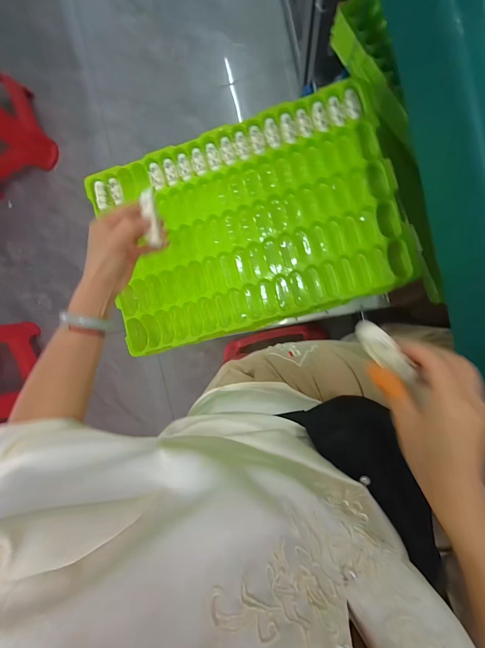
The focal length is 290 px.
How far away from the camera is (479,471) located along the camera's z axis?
0.704 feet

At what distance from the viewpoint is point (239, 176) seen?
1.870 ft

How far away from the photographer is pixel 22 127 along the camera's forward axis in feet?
3.73

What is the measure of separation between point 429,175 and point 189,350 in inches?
38.72

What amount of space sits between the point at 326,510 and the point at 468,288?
26.4 cm

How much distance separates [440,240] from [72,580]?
41.5 cm

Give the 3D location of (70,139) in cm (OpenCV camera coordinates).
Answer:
(-71.7, -76.7, 121.2)

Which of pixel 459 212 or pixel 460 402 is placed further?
pixel 459 212

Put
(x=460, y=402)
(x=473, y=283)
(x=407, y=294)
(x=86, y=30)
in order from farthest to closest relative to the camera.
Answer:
1. (x=86, y=30)
2. (x=407, y=294)
3. (x=473, y=283)
4. (x=460, y=402)

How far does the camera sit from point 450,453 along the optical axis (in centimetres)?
22.3

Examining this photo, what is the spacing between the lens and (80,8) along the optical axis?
1235mm

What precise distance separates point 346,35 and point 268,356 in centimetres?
64.5

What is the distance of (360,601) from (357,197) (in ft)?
1.85

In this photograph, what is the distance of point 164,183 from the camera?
1.994 ft

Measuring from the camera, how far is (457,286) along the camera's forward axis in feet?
1.04

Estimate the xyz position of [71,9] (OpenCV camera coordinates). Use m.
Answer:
(-0.728, -1.334, 1.236)

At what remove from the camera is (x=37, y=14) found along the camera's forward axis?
1234 mm

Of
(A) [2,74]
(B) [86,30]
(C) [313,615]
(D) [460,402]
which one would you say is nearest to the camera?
(C) [313,615]

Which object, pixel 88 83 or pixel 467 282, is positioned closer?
pixel 467 282

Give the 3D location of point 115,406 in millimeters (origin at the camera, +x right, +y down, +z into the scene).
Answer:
(-530, 344, 1215)

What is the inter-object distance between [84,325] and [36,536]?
25.6cm

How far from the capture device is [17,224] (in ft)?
4.38

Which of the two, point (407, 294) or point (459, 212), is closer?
point (459, 212)
